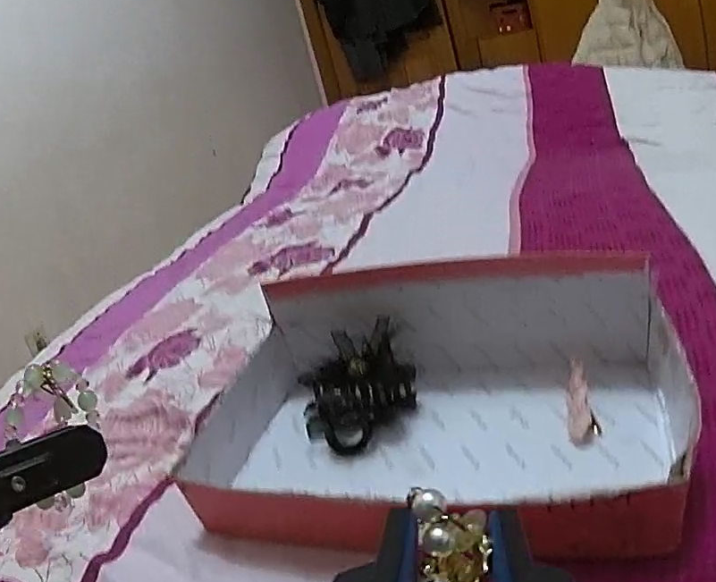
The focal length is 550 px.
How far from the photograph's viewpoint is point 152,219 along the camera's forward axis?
2.120 metres

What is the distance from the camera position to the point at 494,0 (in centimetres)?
267.6

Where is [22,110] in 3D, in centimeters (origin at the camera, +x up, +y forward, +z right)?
(66.8, 158.0, -117.6)

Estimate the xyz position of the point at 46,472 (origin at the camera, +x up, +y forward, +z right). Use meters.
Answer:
(-0.053, 0.151, -0.103)

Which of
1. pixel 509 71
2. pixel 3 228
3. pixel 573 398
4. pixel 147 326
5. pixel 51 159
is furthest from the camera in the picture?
pixel 51 159

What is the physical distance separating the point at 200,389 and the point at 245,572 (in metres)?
0.214

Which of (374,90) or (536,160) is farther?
(374,90)

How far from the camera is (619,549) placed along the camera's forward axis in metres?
0.207

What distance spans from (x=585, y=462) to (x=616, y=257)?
12.3cm

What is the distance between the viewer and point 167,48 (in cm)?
220.5

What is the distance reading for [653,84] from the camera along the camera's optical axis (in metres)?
1.038

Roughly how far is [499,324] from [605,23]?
232.0 cm

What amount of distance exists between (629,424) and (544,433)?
0.052m

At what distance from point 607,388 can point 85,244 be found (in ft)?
6.274

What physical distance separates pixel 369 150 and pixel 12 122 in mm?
1297

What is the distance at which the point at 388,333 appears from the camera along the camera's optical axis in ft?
1.245

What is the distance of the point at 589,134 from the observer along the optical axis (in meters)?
0.978

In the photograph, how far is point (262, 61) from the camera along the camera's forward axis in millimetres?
2817

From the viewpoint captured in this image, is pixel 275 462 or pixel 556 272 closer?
pixel 556 272

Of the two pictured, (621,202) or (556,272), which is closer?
(556,272)

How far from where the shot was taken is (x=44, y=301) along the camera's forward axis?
1649mm

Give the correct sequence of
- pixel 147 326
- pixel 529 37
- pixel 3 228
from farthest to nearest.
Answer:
pixel 529 37
pixel 3 228
pixel 147 326

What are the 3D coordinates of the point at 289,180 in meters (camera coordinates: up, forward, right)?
(0.251, 1.215, -0.158)
